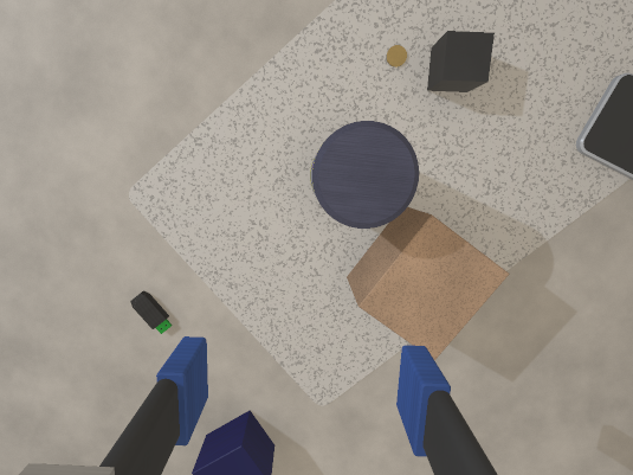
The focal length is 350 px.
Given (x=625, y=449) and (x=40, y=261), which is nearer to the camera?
(x=40, y=261)

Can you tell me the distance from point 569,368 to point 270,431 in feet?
1.053

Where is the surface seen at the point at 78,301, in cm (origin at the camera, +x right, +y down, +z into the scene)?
(-24.4, 6.6, 34.8)

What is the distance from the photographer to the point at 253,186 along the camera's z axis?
33.3cm

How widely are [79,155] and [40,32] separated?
0.111 meters

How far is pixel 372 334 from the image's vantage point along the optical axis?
1.193 feet

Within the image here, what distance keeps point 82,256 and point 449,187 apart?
36.6 centimetres

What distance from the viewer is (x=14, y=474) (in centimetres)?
38.1

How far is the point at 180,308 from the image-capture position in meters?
0.353

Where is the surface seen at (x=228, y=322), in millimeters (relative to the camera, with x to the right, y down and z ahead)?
(-91, 88, 357)

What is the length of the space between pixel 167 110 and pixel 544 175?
1.179 feet

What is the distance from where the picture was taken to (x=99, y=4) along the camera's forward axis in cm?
30.0

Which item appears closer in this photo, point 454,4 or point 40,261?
point 454,4

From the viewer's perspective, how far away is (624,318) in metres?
0.370

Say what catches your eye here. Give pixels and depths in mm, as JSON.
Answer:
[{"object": "plug", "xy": [150, 312], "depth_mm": 342}, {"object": "cube", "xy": [460, 62], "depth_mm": 285}, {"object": "block", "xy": [234, 461], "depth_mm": 327}, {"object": "coin", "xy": [396, 56], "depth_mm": 315}, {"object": "box", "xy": [424, 280], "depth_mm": 271}, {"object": "can", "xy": [365, 174], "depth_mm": 214}]

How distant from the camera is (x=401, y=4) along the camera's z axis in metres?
0.309

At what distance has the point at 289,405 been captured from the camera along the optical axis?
376mm

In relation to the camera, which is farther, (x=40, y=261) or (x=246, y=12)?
(x=40, y=261)
